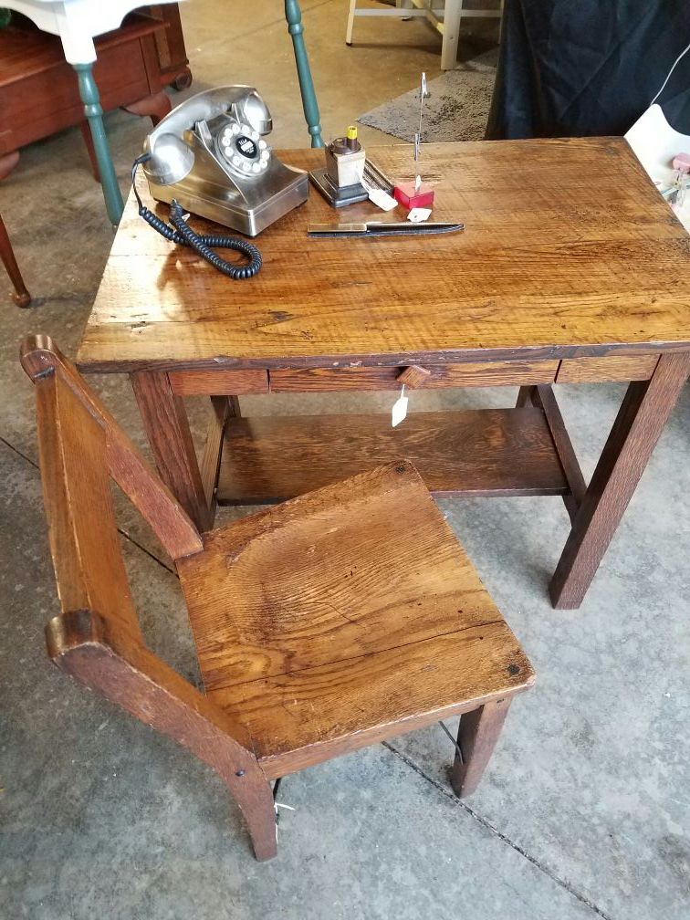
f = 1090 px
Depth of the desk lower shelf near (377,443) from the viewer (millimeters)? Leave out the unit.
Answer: 2119
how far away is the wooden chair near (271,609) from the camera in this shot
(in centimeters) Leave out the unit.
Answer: 156.4
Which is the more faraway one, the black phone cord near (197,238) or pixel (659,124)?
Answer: pixel (659,124)
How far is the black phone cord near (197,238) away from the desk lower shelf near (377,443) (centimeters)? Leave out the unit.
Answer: 57.4
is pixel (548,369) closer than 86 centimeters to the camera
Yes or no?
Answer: No.
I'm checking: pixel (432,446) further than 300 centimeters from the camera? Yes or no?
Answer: No.
